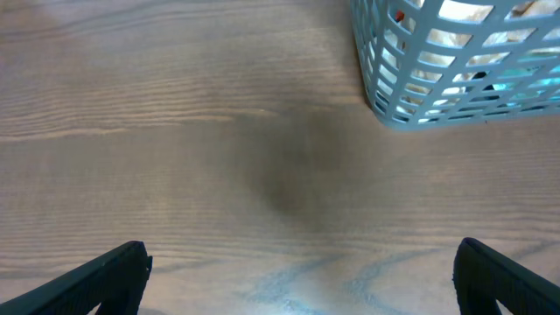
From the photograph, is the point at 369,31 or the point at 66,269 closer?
the point at 369,31

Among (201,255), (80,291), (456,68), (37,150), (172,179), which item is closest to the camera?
(80,291)

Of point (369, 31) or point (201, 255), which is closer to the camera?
point (369, 31)

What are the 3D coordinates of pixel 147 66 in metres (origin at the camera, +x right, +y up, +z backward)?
(-0.211, 0.143, -0.444)

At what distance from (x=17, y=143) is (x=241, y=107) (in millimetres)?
347

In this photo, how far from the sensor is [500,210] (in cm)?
31.5

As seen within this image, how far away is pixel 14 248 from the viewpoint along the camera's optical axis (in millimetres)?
370

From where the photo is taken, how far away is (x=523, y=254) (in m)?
0.298

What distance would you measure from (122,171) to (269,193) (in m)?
0.209

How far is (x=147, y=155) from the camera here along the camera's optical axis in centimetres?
39.1

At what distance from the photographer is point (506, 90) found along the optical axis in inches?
9.65

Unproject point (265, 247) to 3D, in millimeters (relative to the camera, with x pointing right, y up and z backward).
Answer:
(-19, -104, -332)

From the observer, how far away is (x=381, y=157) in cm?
35.1

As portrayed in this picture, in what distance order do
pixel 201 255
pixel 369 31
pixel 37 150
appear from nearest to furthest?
pixel 369 31 < pixel 201 255 < pixel 37 150

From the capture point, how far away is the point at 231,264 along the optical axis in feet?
1.084

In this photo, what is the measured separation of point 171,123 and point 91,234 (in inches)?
6.95

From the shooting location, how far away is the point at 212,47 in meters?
0.441

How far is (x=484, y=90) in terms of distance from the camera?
0.809 feet

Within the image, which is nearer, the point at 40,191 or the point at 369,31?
the point at 369,31

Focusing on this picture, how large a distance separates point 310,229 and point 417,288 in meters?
0.128

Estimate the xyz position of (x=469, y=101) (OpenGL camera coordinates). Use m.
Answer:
(0.176, 0.053, -0.264)

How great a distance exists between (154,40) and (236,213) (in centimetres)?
32.1

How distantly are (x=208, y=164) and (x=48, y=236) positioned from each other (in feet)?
0.755
